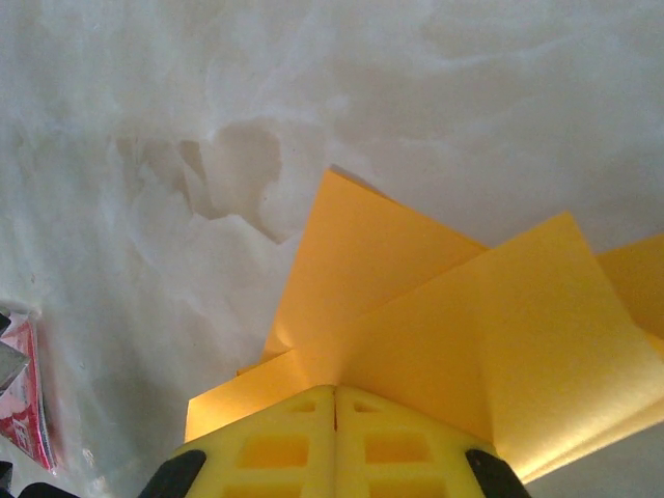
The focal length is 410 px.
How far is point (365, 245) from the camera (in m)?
0.085
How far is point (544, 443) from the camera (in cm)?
6.8
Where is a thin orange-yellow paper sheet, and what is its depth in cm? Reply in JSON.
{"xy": [513, 342], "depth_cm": 6.9}
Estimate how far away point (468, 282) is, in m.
0.072
